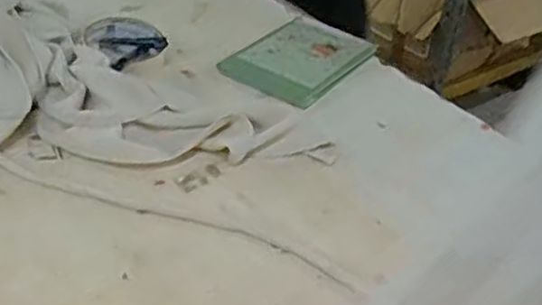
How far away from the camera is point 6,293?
1.504 feet

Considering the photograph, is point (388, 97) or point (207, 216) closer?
point (207, 216)

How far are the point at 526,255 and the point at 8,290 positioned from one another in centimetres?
34.1

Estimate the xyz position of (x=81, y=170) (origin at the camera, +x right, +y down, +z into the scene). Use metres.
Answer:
(-0.154, 0.015, 0.557)

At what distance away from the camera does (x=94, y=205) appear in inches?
20.81

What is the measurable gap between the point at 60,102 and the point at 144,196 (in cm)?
13.0

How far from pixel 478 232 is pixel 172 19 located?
18.14 inches

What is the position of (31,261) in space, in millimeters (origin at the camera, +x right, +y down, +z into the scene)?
(-167, 76, 479)

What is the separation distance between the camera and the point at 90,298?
45.8 centimetres

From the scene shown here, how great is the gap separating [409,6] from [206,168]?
1.286 m

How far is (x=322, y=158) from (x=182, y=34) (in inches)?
9.90

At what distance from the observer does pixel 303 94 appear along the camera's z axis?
66.9 centimetres

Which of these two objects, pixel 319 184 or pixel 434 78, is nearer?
pixel 319 184

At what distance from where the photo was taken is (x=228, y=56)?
2.327ft

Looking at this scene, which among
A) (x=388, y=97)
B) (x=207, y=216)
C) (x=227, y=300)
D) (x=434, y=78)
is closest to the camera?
(x=227, y=300)

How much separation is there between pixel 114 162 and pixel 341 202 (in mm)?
189

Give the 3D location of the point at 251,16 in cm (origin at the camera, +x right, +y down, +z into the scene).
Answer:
(-2.2, -15.5, 77.5)

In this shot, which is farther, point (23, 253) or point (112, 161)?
point (112, 161)

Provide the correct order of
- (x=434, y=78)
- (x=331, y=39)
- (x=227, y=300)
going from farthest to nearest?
(x=434, y=78) > (x=331, y=39) > (x=227, y=300)

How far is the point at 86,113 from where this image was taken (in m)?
0.593

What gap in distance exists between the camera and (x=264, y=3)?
32.18 inches

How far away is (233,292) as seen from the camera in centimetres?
46.9

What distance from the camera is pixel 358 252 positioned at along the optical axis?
1.658 ft
